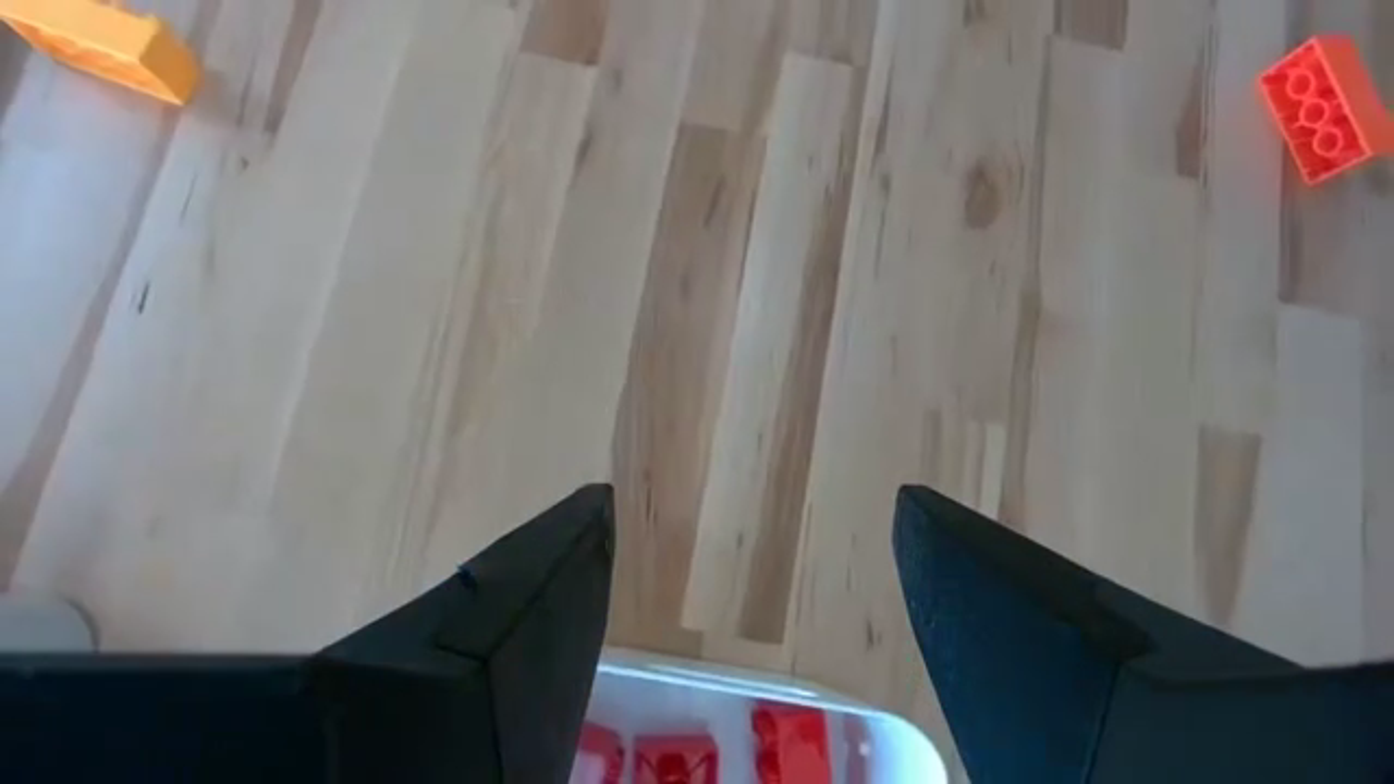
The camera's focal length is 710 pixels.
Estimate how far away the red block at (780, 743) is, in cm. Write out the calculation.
Real size ≈ 2.8 cm
Endpoints: (756, 743), (826, 743)
Size in the image = 826 - 756 = 70 px
Distance = focal length × real size / size in the image = 710 × 2.8 / 70 = 28.4 cm
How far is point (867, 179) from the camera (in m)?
0.343
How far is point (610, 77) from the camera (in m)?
0.342
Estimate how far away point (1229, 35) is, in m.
0.375
